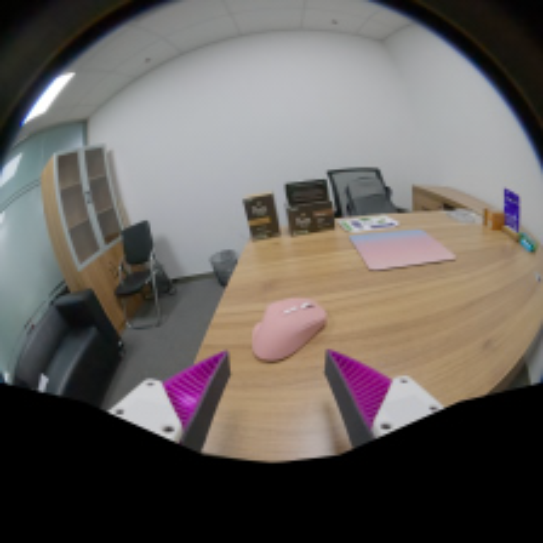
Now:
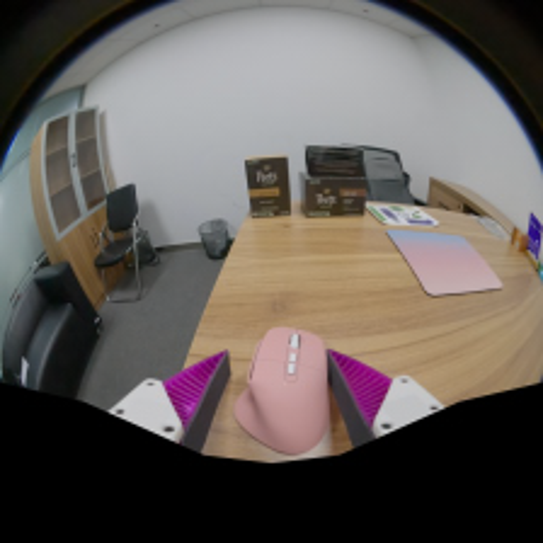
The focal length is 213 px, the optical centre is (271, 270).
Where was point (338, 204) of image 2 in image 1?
[313, 223]
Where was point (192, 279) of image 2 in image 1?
[208, 305]
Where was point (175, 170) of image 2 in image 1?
[184, 208]
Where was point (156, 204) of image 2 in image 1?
[169, 239]
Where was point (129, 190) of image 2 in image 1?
[144, 226]
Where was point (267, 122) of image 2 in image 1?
[262, 158]
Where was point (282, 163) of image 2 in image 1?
[269, 199]
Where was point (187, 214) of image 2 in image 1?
[199, 247]
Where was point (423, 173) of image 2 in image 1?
[405, 183]
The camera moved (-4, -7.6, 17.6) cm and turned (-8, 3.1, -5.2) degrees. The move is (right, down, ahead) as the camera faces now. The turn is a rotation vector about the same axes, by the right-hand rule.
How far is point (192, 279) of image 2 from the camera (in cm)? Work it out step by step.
In image 1: (208, 305)
Lens distortion: small
Corrected for the turn = (208, 305) rotated by (8, -3.1, 5.2) degrees = (194, 269)
Shift in y = 269 − 279 = -10 px
Pixels from centre = 269 − 270 = -1 px
Depth = (focal length × move down − pixels from centre × move ahead) / shift = (213 × (-7.6) − (-1) × 17.6) / (-10) = (-1618.8 − (-17.6)) / (-10) = -1601.2 / (-10) = 160.1 cm
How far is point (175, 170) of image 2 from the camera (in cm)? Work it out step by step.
In image 1: (184, 208)
Lens distortion: too large to triangulate
Depth ≈ 156.9 cm
